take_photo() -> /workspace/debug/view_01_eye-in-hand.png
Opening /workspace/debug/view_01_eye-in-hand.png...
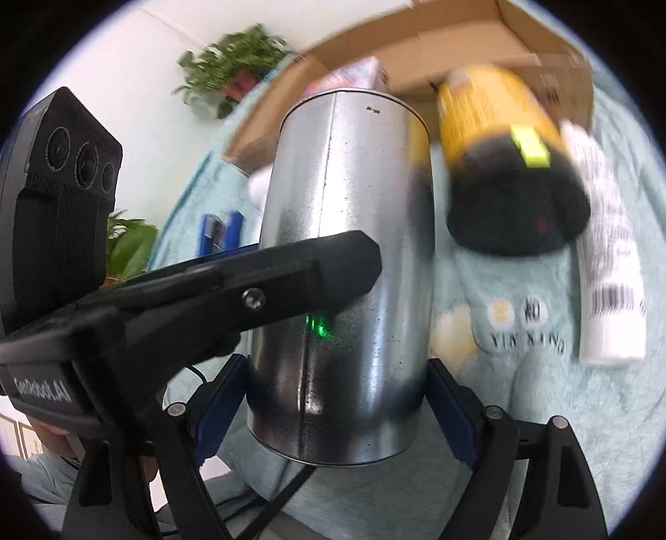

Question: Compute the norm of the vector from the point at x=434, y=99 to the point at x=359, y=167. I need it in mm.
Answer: 126 mm.

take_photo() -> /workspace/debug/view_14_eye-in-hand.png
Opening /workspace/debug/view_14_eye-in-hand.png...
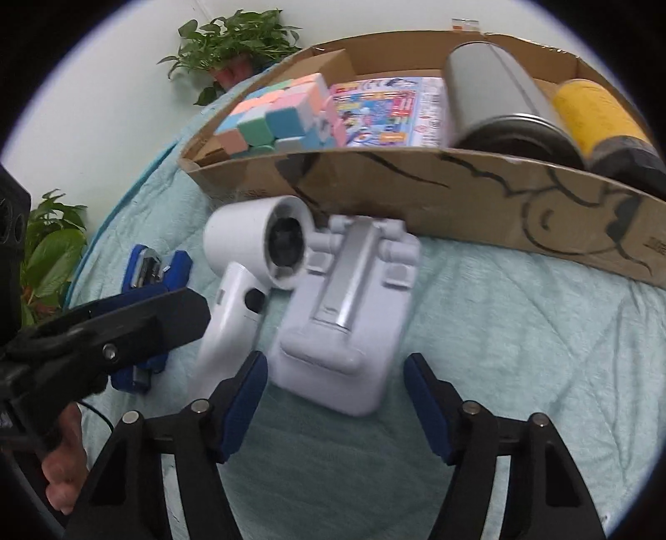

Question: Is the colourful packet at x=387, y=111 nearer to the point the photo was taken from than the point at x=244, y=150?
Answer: No.

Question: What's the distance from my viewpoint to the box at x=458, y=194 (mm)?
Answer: 111 mm.

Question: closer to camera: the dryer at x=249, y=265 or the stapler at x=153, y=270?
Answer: The dryer.

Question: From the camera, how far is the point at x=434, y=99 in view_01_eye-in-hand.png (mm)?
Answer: 139 mm.

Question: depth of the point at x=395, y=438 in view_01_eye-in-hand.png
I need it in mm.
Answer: 85 mm.

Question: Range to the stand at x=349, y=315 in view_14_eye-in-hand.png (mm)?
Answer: 125 mm.

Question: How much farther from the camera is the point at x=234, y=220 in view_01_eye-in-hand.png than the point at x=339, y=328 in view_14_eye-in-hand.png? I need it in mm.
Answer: 200 mm.

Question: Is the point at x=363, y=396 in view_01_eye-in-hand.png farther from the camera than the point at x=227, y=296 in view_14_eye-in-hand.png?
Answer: No.

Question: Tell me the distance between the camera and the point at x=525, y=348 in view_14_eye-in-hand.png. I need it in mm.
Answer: 103 mm.

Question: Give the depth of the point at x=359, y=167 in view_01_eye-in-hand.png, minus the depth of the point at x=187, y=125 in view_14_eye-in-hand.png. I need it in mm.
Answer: -355 mm.

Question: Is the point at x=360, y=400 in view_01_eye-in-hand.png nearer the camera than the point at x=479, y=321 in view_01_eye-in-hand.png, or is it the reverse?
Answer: The point at x=360, y=400 in view_01_eye-in-hand.png.

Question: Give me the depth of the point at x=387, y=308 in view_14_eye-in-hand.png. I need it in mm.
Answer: 130 mm.

